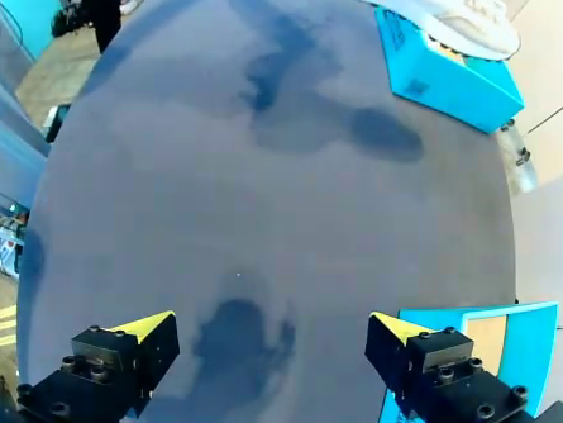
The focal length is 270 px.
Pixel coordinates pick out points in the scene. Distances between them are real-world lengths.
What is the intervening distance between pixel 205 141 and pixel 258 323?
0.280 meters

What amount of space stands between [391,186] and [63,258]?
54.6 centimetres

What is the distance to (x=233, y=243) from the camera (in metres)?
0.357

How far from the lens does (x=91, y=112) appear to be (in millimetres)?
386

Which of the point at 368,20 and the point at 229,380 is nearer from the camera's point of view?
the point at 229,380

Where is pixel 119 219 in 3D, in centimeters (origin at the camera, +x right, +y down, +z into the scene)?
(-24.0, 1.1, 34.4)

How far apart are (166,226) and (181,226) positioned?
23 mm

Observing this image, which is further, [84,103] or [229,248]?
[84,103]

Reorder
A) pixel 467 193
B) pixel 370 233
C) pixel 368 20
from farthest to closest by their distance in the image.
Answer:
pixel 368 20
pixel 467 193
pixel 370 233

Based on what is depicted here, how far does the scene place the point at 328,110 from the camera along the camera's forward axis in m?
0.437

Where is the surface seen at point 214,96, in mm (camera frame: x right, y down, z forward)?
(-114, -198, 418)

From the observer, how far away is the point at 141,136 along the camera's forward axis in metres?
0.384

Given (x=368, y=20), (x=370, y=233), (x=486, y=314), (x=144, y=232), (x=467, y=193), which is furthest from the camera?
(x=368, y=20)

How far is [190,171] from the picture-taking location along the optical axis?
37.7 centimetres

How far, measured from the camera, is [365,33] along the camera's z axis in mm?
526

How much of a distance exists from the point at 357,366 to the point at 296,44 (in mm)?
596

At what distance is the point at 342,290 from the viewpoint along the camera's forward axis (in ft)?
1.170

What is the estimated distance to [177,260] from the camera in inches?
13.40

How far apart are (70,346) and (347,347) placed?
0.427 meters

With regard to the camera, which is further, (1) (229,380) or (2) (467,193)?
(2) (467,193)

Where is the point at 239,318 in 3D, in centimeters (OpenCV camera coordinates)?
(-5.5, 14.1, 33.0)

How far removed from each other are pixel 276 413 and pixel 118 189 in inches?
16.06

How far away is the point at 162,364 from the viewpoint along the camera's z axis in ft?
0.300
